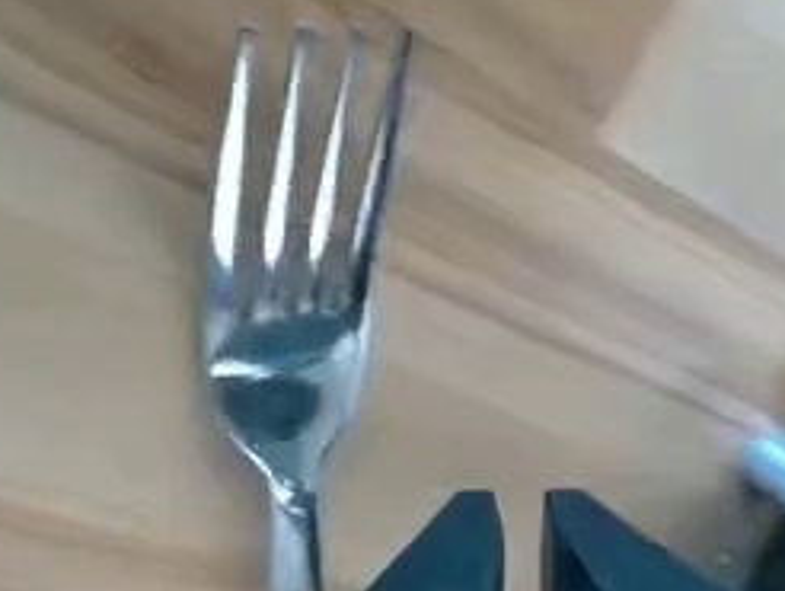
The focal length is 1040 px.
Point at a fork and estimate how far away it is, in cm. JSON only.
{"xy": [288, 305], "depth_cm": 14.7}
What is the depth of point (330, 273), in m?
0.148
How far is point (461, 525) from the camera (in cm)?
9.5
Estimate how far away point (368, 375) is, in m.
0.158
